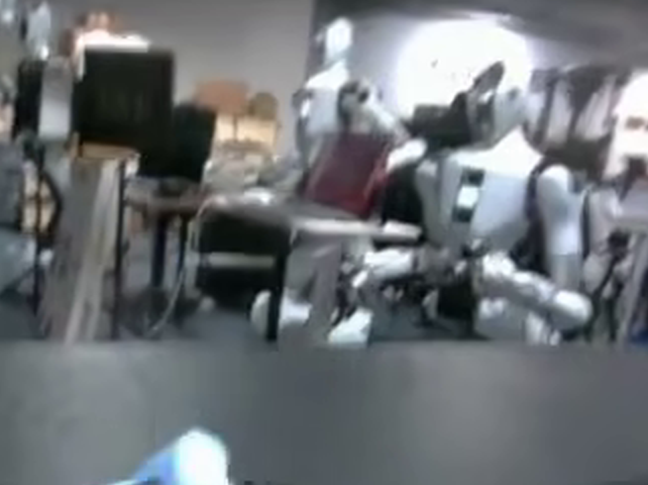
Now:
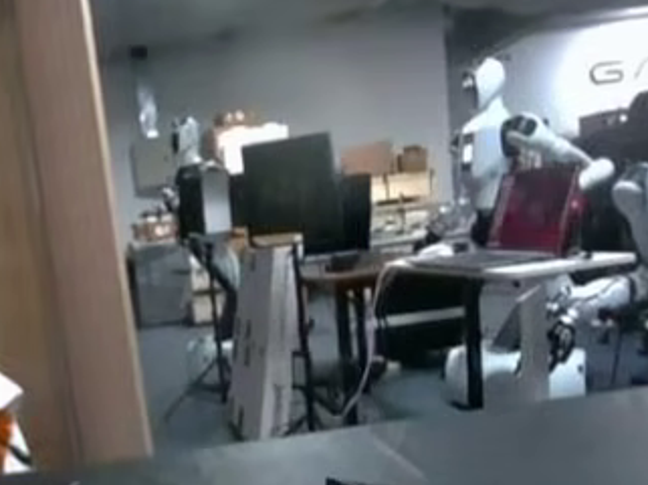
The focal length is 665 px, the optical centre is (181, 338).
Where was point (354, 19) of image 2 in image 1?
out of view
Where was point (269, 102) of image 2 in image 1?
[135, 11]
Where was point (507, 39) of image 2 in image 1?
[367, 11]
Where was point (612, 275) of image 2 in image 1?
[398, 247]
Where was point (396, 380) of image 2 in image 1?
[208, 316]
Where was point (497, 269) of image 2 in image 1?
[303, 222]
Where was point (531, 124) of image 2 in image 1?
[366, 93]
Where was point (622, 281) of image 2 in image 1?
[408, 255]
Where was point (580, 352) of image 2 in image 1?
[365, 314]
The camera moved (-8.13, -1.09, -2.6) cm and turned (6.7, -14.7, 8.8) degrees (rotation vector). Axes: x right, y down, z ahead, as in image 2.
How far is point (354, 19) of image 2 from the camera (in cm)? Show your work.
Same point in image 1: out of view, so can't triangulate
Depth ≈ 677.2 cm
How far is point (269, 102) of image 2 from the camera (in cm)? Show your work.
Same point in image 1: (135, 11)
Lens distortion: small
With the camera's turn undone = (135, 11) rotated by (-6.7, 14.7, -8.8) degrees = (263, 99)
Shift in x = 263 - 269 = -6 px, too small to triangulate
Depth ≈ 701.4 cm
